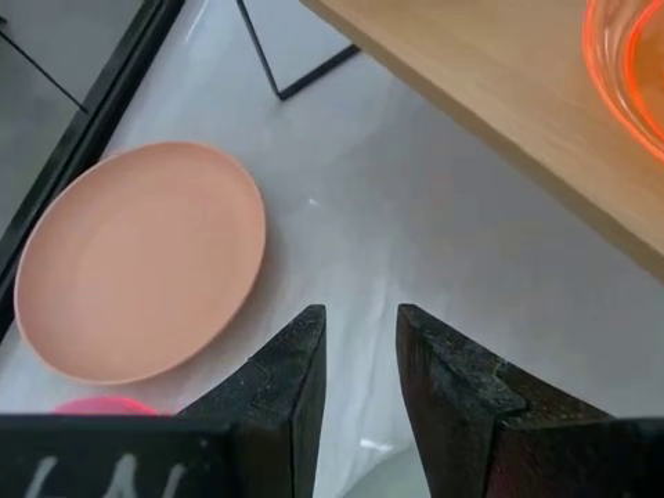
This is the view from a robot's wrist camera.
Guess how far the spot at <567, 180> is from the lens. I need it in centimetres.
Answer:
around 14.7 centimetres
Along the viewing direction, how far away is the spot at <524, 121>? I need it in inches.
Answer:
around 6.3 inches
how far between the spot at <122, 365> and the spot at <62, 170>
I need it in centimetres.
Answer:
around 20.0 centimetres
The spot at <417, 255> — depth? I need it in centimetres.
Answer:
around 30.9 centimetres
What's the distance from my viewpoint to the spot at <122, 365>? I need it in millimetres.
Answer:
around 307 millimetres
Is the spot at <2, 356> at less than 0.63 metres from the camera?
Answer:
yep
